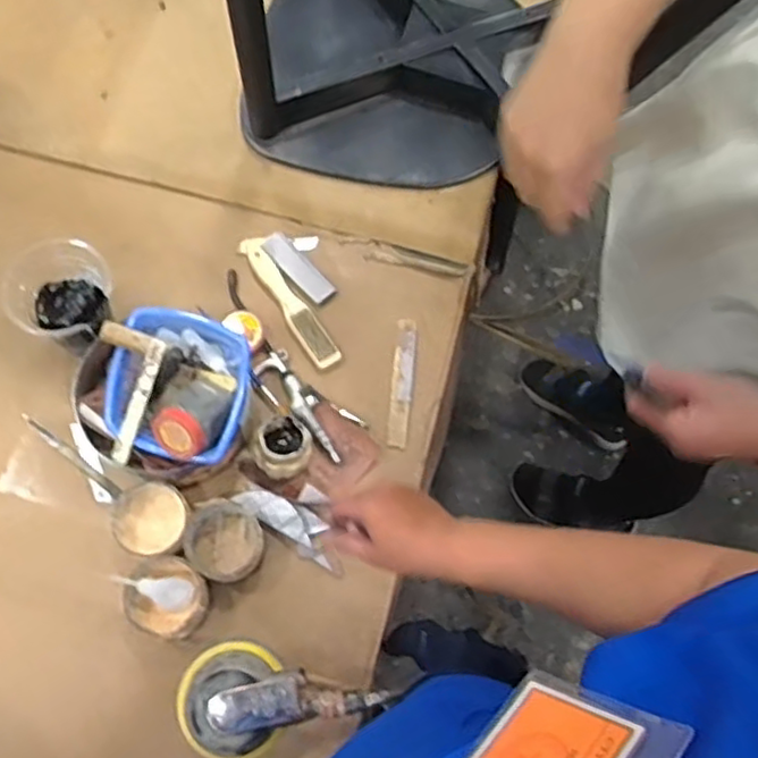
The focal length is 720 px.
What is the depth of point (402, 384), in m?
0.89
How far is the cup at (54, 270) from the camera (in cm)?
82.8
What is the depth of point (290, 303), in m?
0.90
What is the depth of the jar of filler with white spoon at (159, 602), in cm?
77.6
